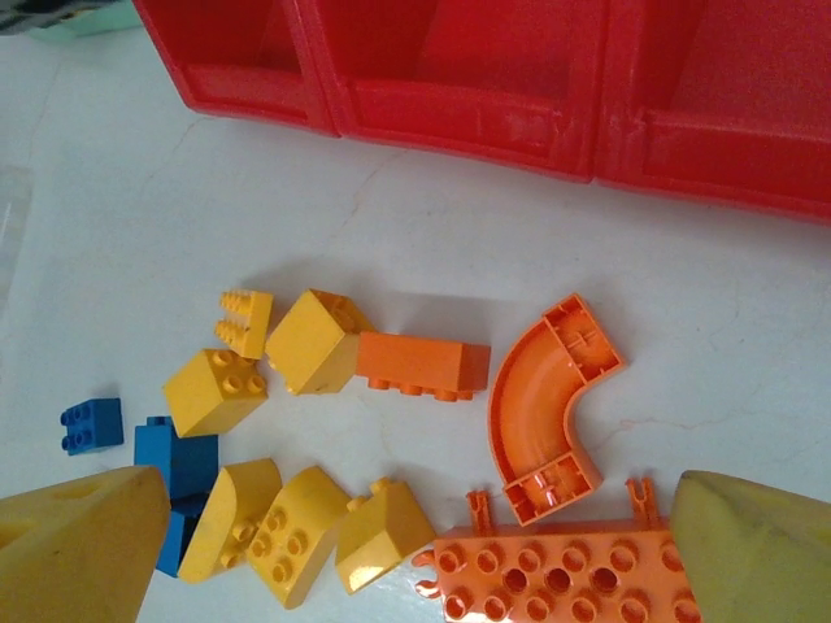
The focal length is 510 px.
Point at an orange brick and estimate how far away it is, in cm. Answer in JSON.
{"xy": [422, 365], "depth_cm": 20.1}
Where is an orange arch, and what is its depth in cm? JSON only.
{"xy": [552, 404], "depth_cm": 19.4}
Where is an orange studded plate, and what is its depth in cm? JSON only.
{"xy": [558, 576], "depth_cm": 18.3}
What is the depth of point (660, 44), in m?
0.154
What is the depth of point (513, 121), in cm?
18.3
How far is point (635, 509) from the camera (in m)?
0.184
